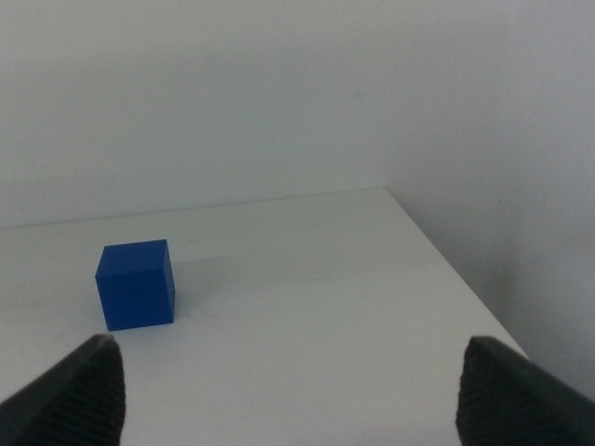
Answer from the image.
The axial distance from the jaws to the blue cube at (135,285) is 28.8 centimeters.
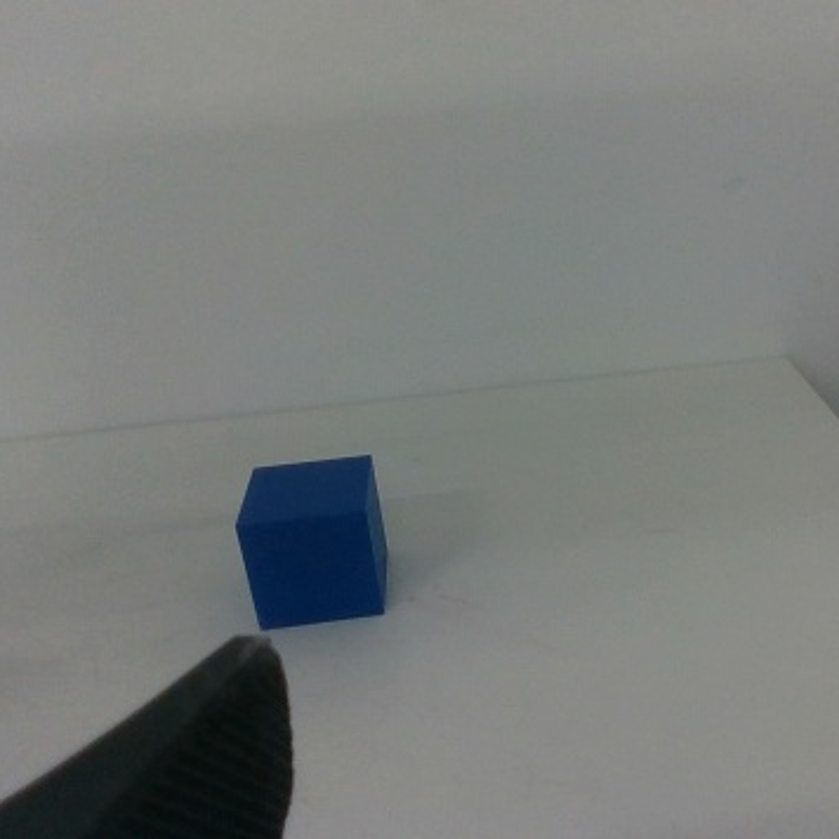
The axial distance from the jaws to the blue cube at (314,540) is 28.8 centimeters.
